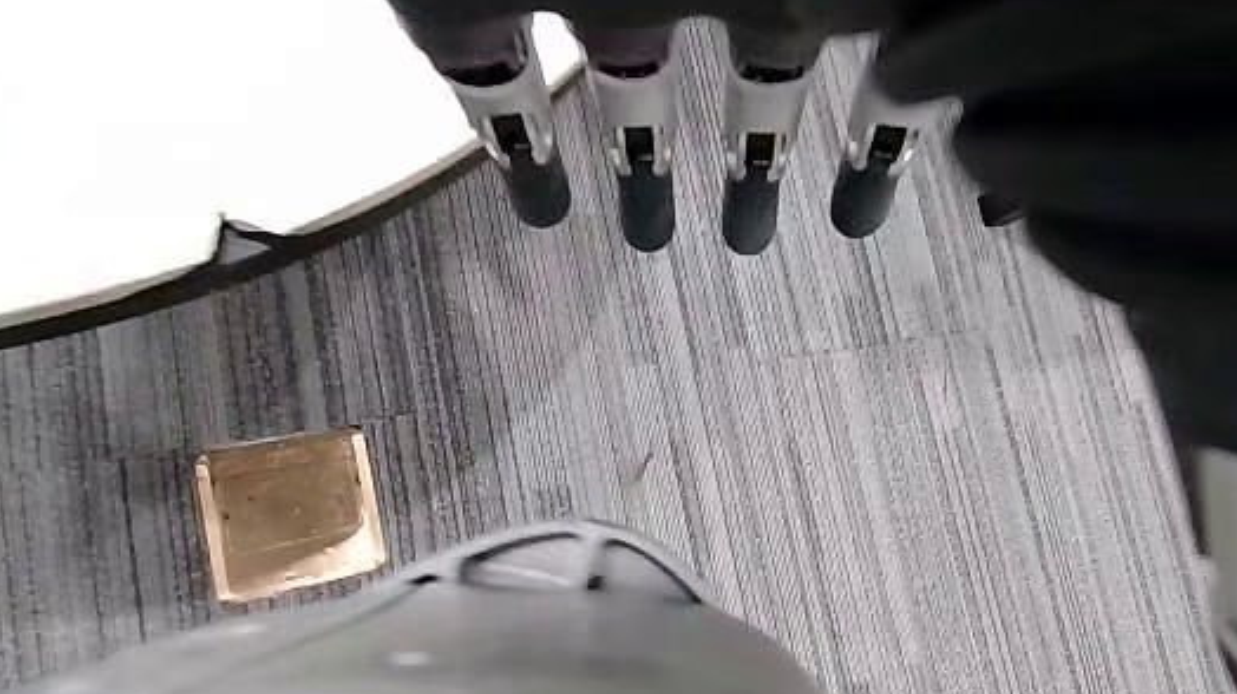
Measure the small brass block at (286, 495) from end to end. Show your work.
Real size ≈ 10.0 cm
Endpoints: (276, 437), (303, 588)
Size in the image = sqrt((303 - 276)^2 + (588 - 437)^2) = 153 px
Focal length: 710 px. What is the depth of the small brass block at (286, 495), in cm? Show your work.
Distance = focal length * real size / size in the image = 710 * 10.0 / 153 = 46.4 cm
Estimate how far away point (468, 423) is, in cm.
53.1
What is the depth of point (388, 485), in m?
0.500
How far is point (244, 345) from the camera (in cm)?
48.3
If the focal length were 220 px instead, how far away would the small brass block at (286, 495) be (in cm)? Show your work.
Distance = focal length * real size / size in the image = 220 * 10.0 / 153 = 14.4 cm
